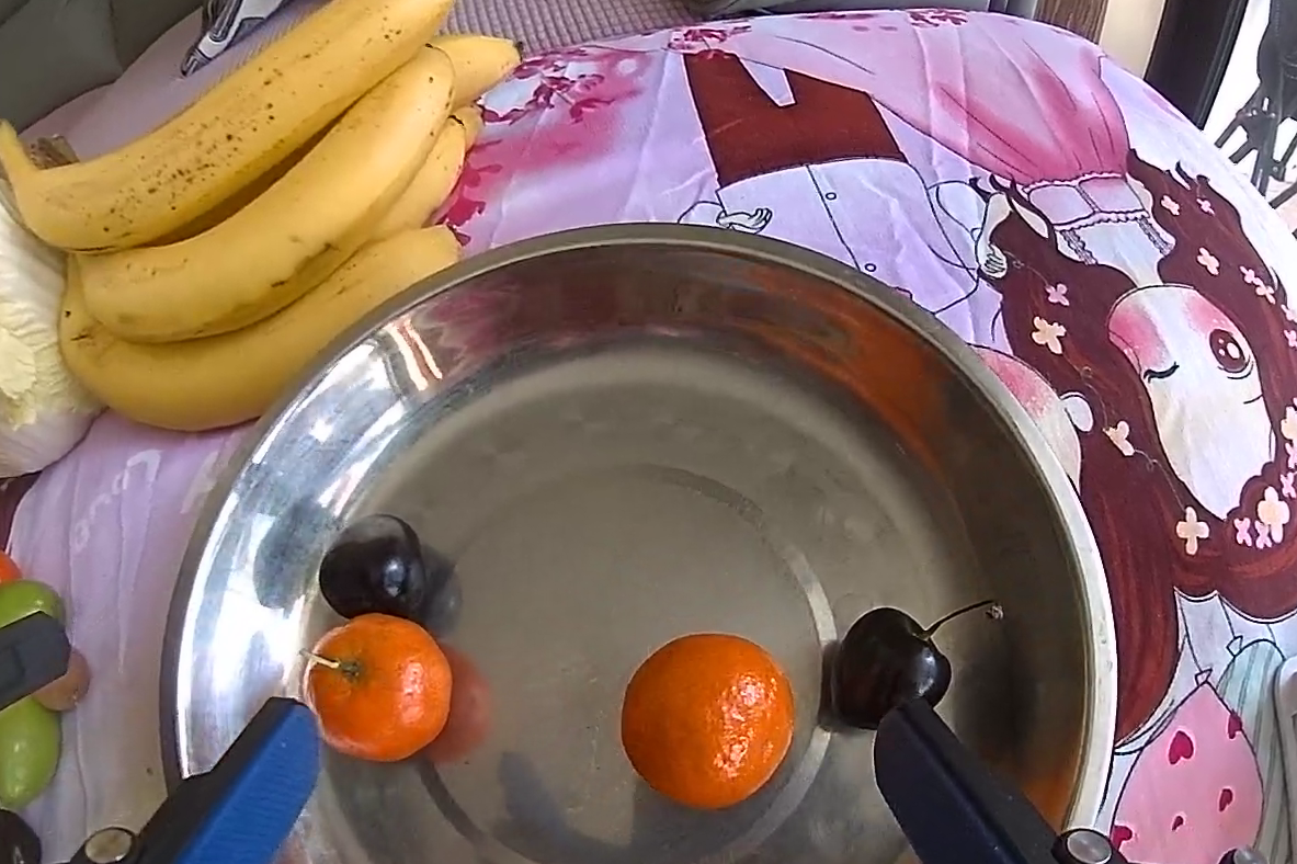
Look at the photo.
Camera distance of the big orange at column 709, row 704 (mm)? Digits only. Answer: 130
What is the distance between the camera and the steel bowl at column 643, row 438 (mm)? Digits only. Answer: 192
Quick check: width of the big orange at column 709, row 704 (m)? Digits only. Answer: 0.037
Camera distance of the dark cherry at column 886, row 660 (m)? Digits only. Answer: 0.134
